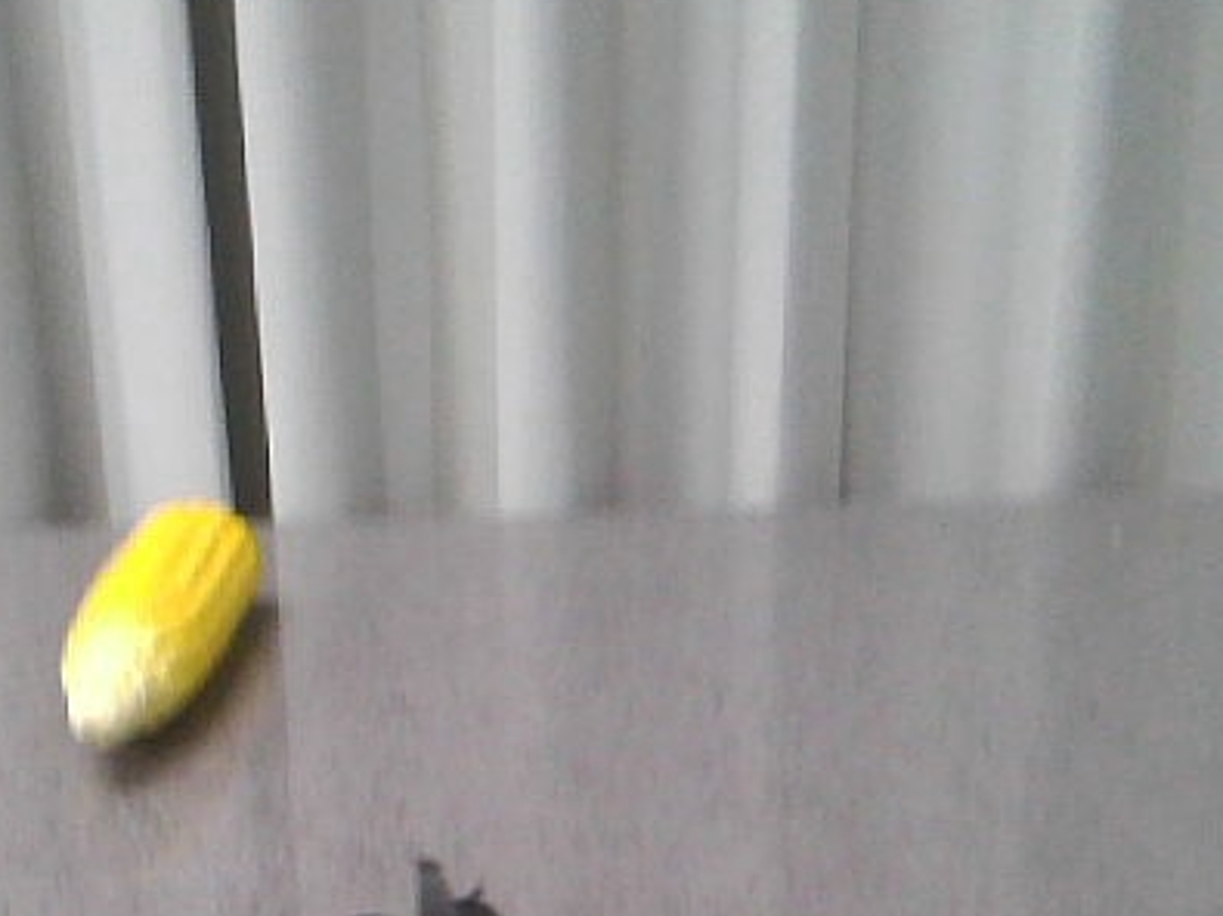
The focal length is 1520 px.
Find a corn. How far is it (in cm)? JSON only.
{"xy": [162, 614], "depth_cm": 49.1}
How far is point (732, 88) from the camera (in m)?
0.69
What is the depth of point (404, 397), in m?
0.76
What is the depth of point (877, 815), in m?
0.42
